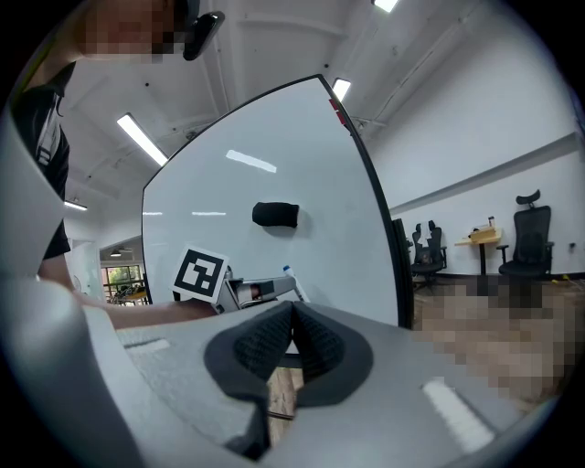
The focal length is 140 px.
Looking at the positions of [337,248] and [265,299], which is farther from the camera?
[337,248]

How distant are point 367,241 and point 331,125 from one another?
1.089 feet

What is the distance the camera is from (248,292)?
0.190 meters

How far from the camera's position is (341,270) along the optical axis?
12.06 inches

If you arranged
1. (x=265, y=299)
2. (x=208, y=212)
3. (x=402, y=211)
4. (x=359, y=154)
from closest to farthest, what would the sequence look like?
(x=265, y=299)
(x=359, y=154)
(x=208, y=212)
(x=402, y=211)

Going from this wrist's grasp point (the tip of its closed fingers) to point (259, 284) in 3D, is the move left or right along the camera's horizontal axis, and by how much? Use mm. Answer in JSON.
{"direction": "left", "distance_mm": 46}

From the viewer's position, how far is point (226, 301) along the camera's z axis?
16.1 centimetres

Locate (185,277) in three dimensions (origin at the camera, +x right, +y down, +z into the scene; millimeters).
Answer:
(-137, 56, 143)

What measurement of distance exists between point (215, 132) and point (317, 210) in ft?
1.775

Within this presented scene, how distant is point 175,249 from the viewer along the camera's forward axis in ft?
1.536

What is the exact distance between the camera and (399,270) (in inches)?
10.44

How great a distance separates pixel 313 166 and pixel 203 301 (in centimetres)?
36.1

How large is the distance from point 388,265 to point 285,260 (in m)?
0.249

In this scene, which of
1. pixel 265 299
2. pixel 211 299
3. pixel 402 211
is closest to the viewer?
pixel 211 299

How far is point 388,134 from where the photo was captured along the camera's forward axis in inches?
82.54

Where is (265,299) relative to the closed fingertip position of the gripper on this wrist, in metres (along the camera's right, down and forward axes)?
(-0.037, 0.049, 0.092)

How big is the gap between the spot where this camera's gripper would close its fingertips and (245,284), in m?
0.109

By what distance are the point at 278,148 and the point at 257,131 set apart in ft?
0.399

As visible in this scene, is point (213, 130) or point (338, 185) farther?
point (213, 130)

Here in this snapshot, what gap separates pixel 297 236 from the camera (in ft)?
1.106

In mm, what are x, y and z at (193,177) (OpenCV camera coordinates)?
(-403, -222, 459)

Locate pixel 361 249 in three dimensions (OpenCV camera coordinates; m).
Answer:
(0.156, 0.039, 0.297)

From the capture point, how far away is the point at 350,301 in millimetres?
296

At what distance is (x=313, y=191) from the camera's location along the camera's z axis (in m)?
0.332

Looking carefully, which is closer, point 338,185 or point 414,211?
point 338,185

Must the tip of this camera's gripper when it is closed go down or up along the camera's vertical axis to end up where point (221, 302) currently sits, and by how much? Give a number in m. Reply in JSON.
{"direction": "down", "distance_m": 0.037}

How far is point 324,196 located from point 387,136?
10.384ft
